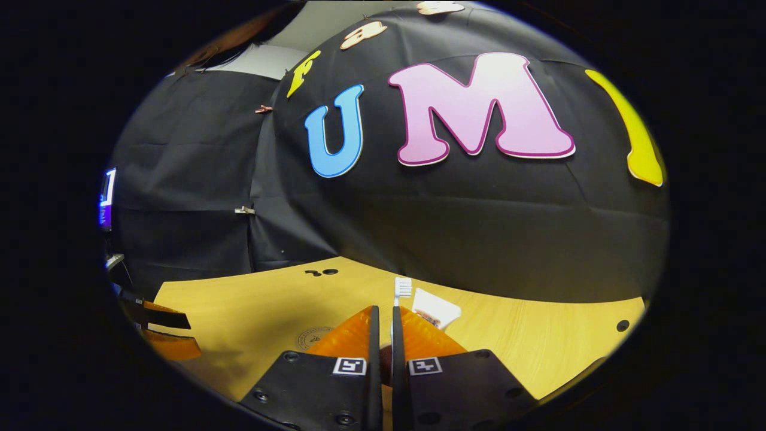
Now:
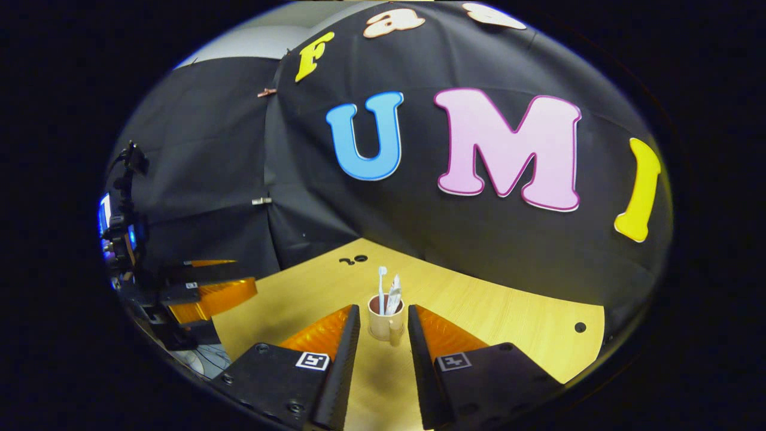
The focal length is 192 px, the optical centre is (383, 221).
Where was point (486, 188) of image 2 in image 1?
[452, 149]
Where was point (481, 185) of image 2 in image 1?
[445, 147]
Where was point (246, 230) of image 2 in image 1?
[227, 240]
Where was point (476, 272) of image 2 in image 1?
[467, 279]
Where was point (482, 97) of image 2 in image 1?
[430, 67]
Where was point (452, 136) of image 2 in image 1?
[406, 107]
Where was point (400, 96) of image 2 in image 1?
[360, 87]
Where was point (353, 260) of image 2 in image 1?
[321, 272]
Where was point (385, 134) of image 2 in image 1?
[348, 125]
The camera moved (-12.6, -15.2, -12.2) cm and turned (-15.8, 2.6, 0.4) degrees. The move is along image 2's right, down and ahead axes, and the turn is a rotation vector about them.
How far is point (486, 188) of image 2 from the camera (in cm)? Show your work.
In image 1: (452, 149)
Lens distortion: too large to triangulate
Depth ≈ 40.6 cm
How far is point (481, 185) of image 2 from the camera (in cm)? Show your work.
In image 1: (445, 147)
Lens distortion: too large to triangulate
Depth ≈ 40.9 cm
